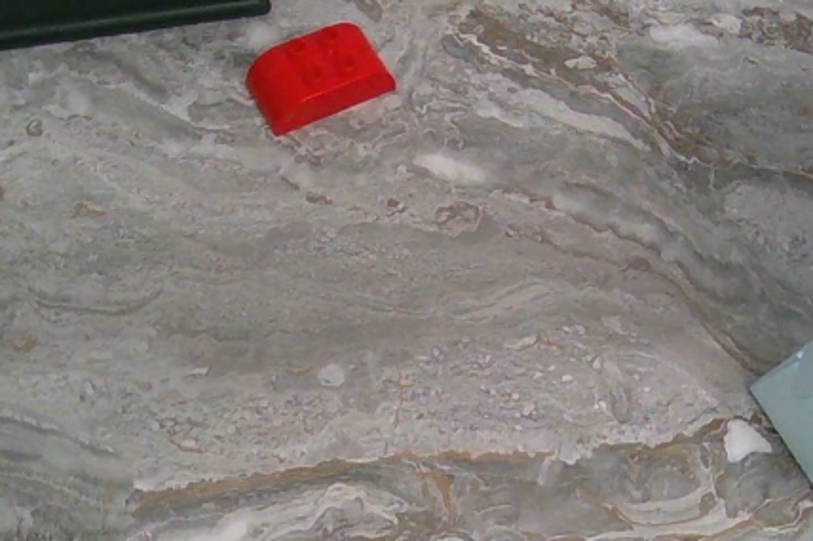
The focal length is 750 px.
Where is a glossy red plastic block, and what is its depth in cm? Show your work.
Location: (310, 78)
Opposite edges: (255, 99), (375, 52)
Size in the image = √((375 − 255)² + (99 − 52)²) = 129 px
Actual size ≈ 5.9 cm
Distance from the camera = focal length × actual size ÷ size in the image = 750 × 5.9 ÷ 129 = 34.3 cm
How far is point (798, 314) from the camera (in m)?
0.350
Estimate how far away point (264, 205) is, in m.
0.329
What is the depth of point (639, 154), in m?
0.368
